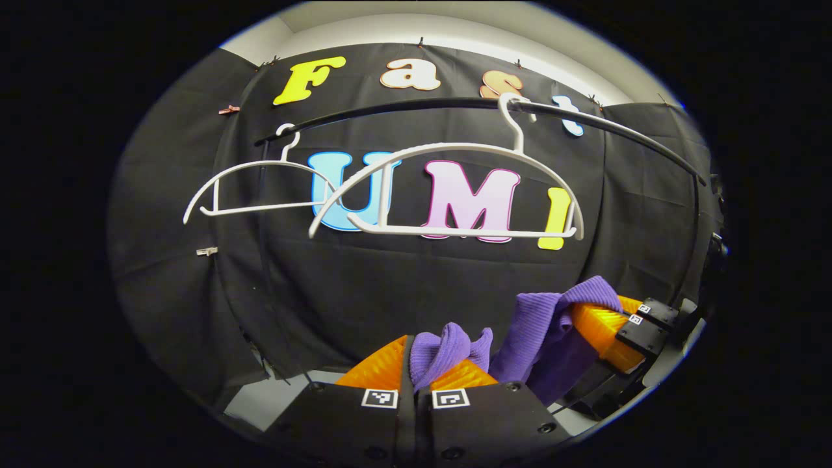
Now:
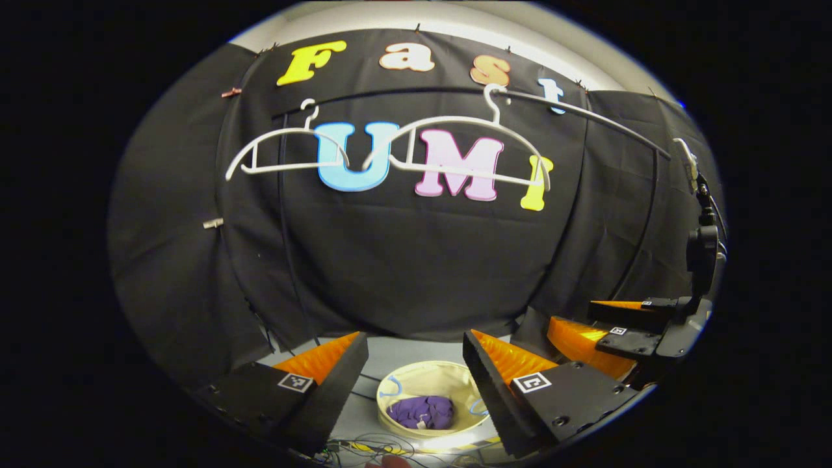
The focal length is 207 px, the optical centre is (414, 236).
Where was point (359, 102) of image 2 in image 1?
[357, 126]
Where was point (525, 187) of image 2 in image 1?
[543, 225]
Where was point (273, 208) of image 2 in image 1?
[267, 242]
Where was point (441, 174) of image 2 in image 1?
[449, 214]
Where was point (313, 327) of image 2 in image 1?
[310, 360]
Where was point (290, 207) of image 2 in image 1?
[284, 242]
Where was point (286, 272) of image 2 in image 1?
[281, 308]
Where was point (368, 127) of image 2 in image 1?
[366, 158]
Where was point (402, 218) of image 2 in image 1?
[404, 262]
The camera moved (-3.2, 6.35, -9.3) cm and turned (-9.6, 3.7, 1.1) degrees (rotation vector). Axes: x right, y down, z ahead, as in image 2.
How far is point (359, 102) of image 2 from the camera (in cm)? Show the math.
In image 1: (357, 126)
Lens distortion: too large to triangulate
Estimated depth ≈ 63.0 cm
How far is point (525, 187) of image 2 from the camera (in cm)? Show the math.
In image 1: (543, 225)
Lens distortion: too large to triangulate
Estimated depth ≈ 82.2 cm
